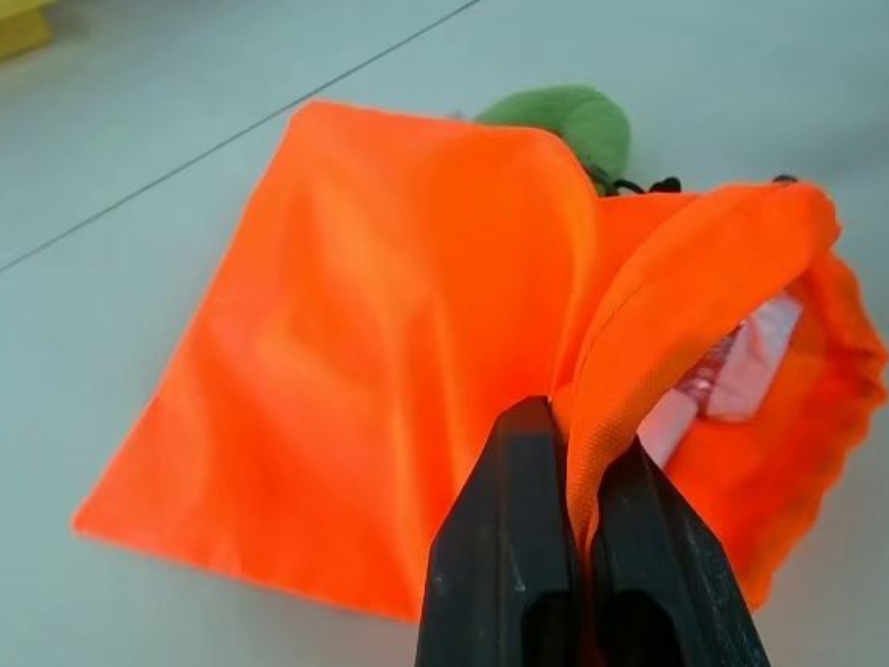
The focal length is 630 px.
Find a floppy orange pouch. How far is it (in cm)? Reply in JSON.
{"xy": [422, 275], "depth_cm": 13.0}
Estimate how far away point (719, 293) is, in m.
0.071
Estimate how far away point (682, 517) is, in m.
0.066
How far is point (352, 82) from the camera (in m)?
0.284
